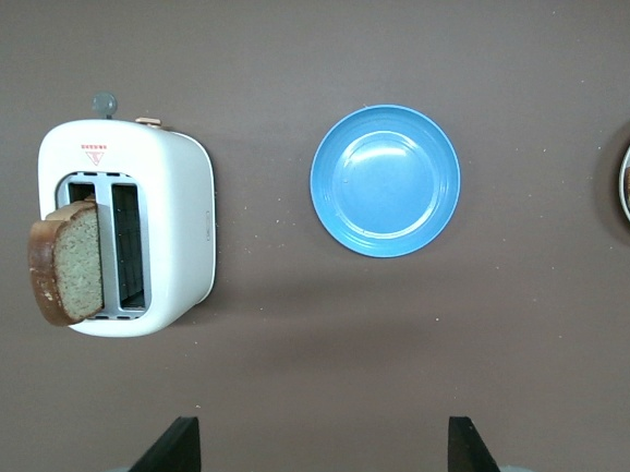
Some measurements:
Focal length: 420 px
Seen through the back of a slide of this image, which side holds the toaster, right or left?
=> right
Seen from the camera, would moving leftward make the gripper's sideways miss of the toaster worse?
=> no
